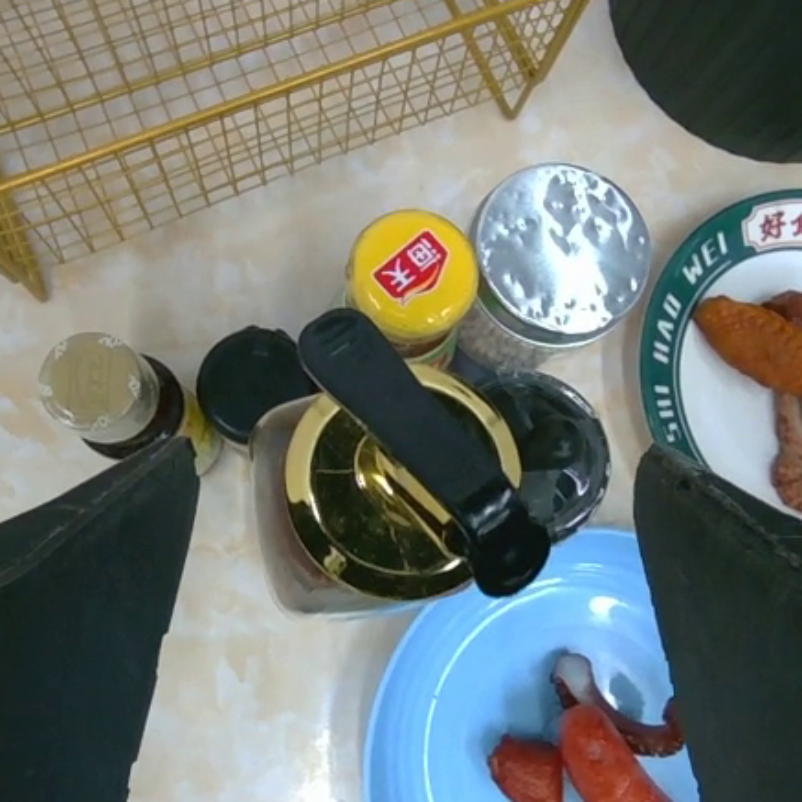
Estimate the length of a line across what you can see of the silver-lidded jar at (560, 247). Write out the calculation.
True size ≈ 6.2 cm
Endpoints: (549, 357), (569, 164)
Size in pixels = sqrt((569 - 549)^2 + (357 - 164)^2) = 194 px
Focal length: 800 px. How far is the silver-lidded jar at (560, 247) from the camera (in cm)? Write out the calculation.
Distance = focal length * true size / size in pixels = 800 * 6.2 / 194 = 25.6 cm
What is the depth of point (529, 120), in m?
0.422
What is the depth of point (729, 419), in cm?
39.3
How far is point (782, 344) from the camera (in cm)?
37.3
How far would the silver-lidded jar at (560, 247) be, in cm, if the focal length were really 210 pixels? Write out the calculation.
Distance = focal length * true size / size in pixels = 210 * 6.2 / 194 = 6.7 cm
